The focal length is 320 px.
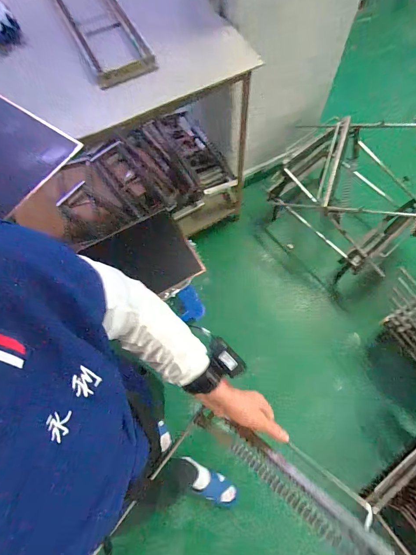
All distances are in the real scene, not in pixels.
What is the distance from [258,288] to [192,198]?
564 millimetres

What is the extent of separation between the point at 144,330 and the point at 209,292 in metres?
1.28

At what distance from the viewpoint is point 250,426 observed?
1.742 feet

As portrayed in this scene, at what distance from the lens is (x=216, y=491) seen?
46.12 inches

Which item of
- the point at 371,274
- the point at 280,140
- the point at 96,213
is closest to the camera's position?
the point at 371,274

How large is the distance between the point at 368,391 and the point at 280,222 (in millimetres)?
841

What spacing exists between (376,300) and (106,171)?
1425 millimetres

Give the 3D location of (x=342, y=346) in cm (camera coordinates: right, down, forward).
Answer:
(60.5, 30.9, 141.6)

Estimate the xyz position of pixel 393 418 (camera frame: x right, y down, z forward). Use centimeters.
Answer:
(72.4, 55.0, 121.5)

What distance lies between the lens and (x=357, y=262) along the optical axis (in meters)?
1.39

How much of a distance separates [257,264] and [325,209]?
469mm

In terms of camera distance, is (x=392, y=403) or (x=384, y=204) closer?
(x=392, y=403)

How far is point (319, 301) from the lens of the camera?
152.1 centimetres

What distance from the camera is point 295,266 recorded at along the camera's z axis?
1591 mm

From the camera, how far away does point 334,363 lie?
1.40 meters

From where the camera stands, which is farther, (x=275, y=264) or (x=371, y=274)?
(x=275, y=264)

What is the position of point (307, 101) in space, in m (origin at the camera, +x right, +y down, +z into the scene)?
(0.413, -0.722, 1.350)

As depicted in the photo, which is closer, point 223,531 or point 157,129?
point 223,531

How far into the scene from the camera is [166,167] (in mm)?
1654

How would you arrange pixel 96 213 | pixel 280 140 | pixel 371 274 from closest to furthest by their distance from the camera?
pixel 371 274 → pixel 280 140 → pixel 96 213

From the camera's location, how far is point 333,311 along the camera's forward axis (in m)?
1.48

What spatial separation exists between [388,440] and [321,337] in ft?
1.56

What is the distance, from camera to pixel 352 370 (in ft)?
4.44
